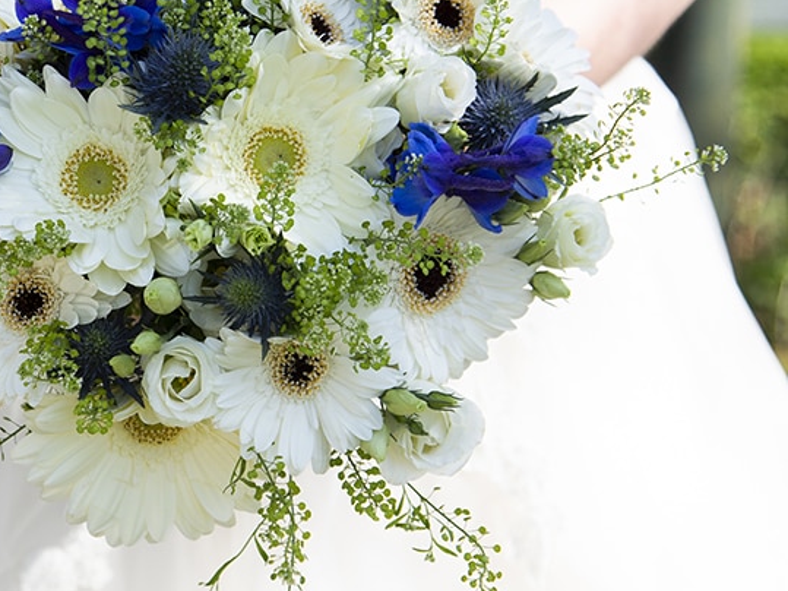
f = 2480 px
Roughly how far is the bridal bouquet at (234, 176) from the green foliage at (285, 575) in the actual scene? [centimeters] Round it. ~17 centimeters.
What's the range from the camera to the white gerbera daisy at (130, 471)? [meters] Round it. ~1.09 meters.
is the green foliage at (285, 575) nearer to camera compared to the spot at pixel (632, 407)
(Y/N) Y.
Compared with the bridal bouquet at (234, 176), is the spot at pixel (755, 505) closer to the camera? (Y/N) N.
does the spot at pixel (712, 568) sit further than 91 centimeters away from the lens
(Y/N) Y.
